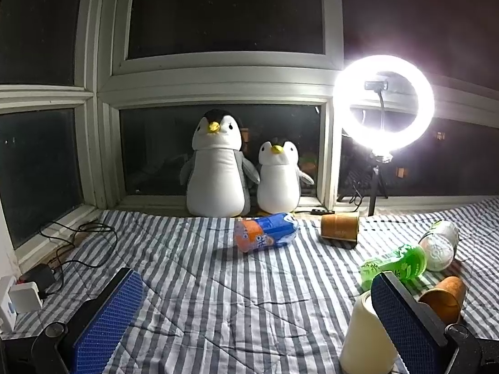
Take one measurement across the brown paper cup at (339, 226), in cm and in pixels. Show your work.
Real size ≈ 8.7 cm
Edge pixels: (320, 224), (358, 229)
Size in pixels = sqrt((358 - 320)^2 + (229 - 224)^2) = 38 px
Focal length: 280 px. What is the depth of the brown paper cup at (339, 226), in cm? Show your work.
Distance = focal length * real size / size in pixels = 280 * 8.7 / 38 = 64.1 cm
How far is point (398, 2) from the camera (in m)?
0.692
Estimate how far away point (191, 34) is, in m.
0.723
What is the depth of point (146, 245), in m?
0.585
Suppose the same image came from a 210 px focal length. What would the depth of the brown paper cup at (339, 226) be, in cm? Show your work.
Distance = focal length * real size / size in pixels = 210 * 8.7 / 38 = 48.1 cm
